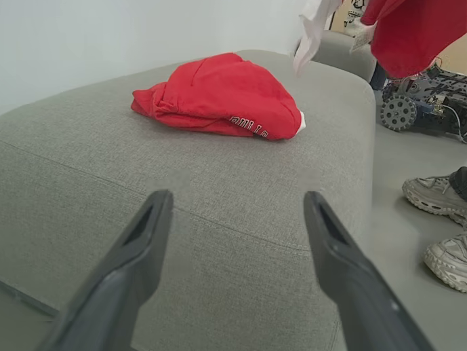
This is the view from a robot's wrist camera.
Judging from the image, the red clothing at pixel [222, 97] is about 20.7 cm long.
